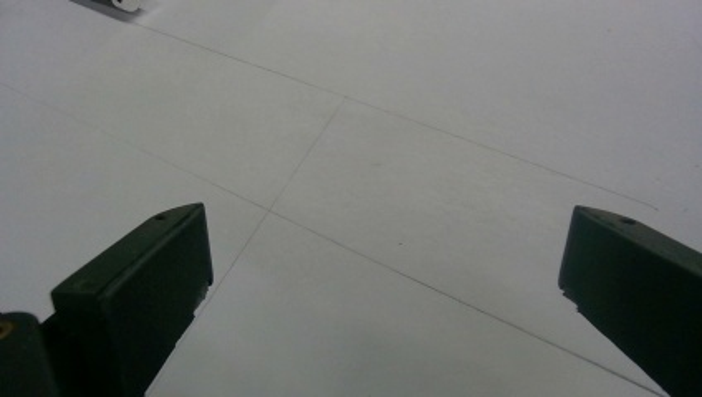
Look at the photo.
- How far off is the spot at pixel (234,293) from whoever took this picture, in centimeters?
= 18.1
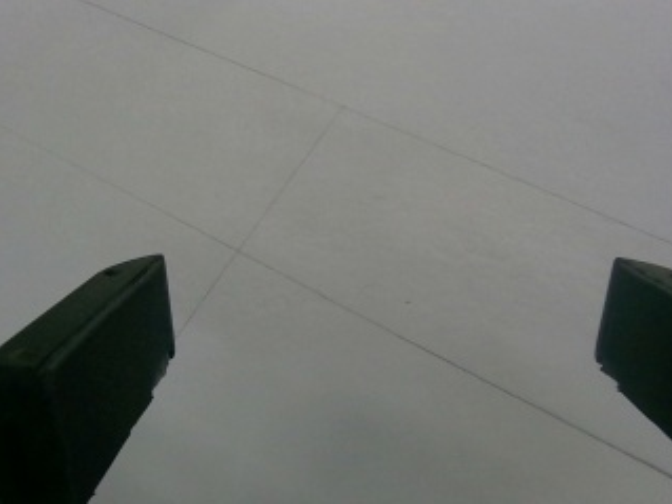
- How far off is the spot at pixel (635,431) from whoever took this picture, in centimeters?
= 16.4
